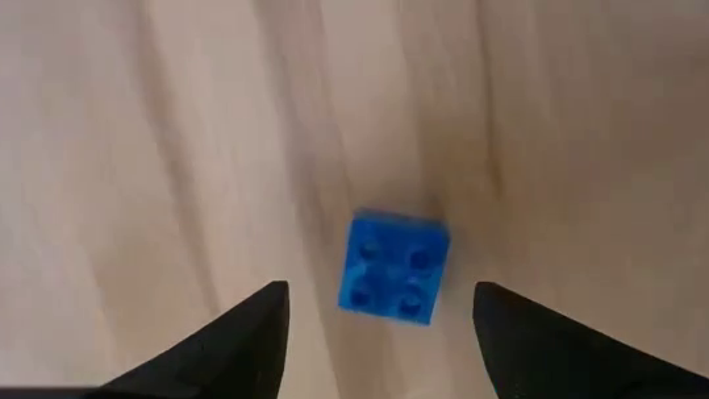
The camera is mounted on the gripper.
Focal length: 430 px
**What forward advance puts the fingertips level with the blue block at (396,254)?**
0.036 m.

